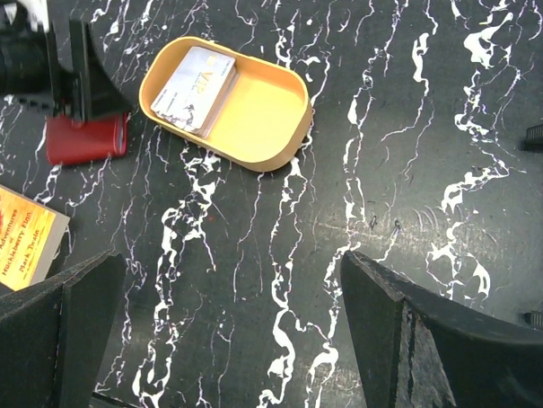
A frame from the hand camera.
### what depth is the spot at pixel [339, 107] at
(Unit: centimetres) Roughly is fine. Write numbers in words.
forty-one centimetres

### What distance separates the spot at pixel [446, 17] from the camera (centimetres)? Roughly is fine. Write numbers in words.
forty centimetres

### Report the depth value at the spot at pixel [494, 130]. (Unit: centimetres) Roughly is fine. Write numbers in words.
thirty-six centimetres

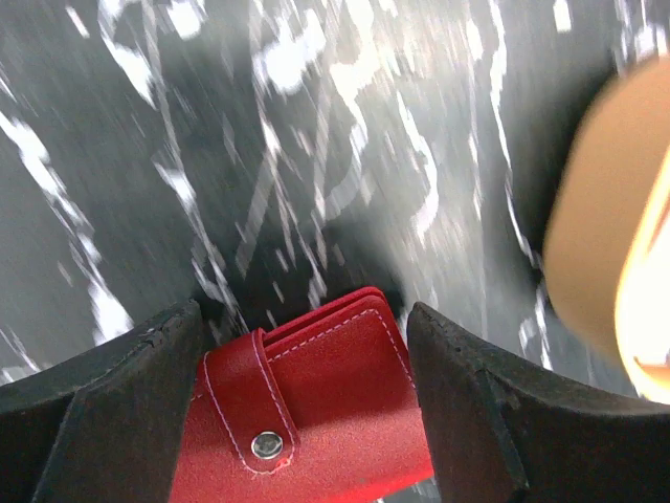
### what depth is the spot at pixel [661, 85] at
(Unit: centimetres) Roughly is fine. Write numbers in words.
twelve centimetres

### What distance separates the spot at pixel [222, 33] from the camera (centimetres)? Roughly is fine. Write numbers in words.
twelve centimetres

### Report the depth value at the spot at pixel [416, 334]. (Unit: centimetres) Roughly is fine. Write numbers in words.
fourteen centimetres

